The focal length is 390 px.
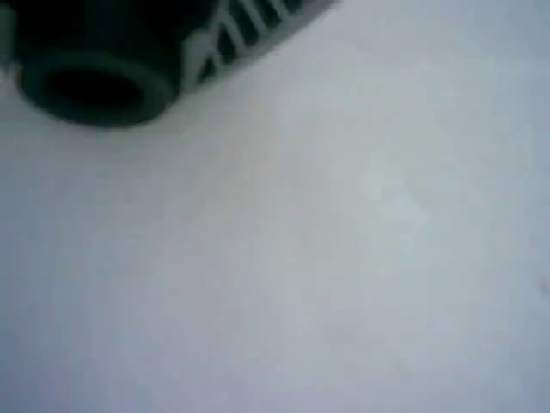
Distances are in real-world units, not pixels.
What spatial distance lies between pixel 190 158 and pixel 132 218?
0.03 meters

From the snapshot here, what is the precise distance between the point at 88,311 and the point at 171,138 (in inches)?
2.76

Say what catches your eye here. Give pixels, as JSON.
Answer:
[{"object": "black sleeve", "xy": [87, 86]}]

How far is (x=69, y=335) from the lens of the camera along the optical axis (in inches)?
5.62

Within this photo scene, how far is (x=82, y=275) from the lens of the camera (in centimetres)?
13.6

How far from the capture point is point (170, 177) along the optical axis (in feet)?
0.42

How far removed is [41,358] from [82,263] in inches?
1.67

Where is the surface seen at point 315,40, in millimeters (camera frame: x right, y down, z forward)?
(14, -50, 121)

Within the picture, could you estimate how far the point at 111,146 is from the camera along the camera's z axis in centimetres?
12.4

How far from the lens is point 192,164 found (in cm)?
12.9

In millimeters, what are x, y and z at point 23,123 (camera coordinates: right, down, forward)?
(-75, -23, 119)

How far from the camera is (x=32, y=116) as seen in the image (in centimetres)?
11.9

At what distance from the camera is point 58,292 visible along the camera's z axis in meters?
0.14

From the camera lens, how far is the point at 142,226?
0.438ft

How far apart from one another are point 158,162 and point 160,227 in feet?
0.07
